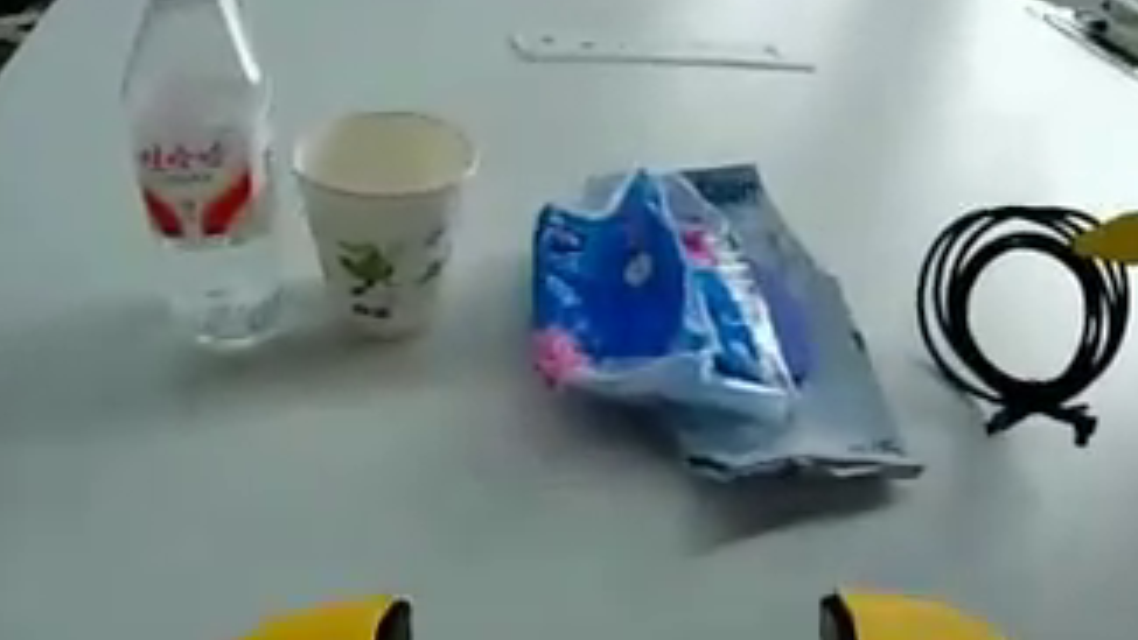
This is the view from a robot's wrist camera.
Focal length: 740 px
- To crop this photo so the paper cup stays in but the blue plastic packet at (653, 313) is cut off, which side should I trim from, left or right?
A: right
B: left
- A
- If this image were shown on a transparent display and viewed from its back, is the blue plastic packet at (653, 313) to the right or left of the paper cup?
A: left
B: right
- A
